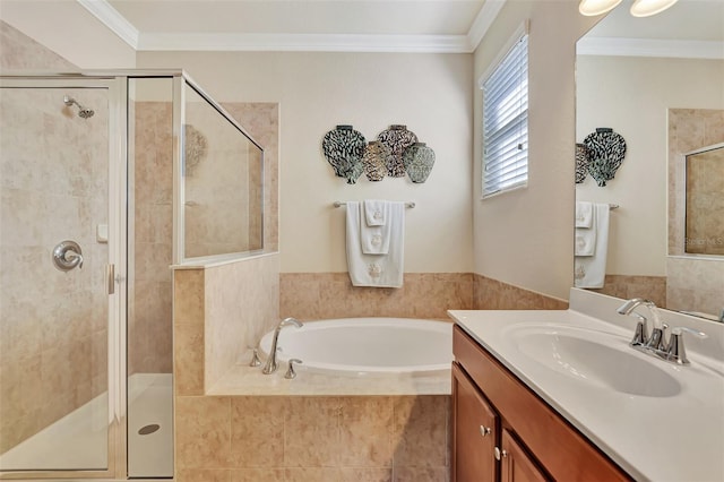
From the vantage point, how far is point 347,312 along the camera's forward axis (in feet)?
7.89

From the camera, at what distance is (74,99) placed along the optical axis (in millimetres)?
1503

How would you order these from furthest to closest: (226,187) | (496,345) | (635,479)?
(226,187) → (496,345) → (635,479)

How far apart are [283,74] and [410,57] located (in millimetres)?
969

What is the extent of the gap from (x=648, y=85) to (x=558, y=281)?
76 cm

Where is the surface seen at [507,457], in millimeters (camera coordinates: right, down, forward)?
(337, 502, 727)

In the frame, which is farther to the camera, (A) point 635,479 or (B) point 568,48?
(B) point 568,48

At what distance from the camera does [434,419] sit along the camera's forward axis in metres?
1.28

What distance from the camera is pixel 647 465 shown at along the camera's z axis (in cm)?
38

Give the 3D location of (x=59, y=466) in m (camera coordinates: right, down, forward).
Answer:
(-1.30, 0.97, 1.35)

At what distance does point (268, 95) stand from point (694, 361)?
262 centimetres

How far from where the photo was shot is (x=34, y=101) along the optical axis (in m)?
1.52

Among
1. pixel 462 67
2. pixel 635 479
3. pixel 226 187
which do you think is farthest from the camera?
pixel 462 67

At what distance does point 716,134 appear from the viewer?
0.74 meters

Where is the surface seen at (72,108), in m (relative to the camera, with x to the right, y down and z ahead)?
(-1.42, -0.65, 1.54)

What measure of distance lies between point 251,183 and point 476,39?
1.89 meters

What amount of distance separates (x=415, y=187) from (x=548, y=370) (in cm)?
186

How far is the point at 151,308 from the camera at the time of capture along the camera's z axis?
150 centimetres

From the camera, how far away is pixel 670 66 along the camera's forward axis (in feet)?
2.86

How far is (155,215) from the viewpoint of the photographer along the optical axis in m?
1.45

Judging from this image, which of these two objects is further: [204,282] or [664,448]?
[204,282]

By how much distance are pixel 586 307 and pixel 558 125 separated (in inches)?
30.3
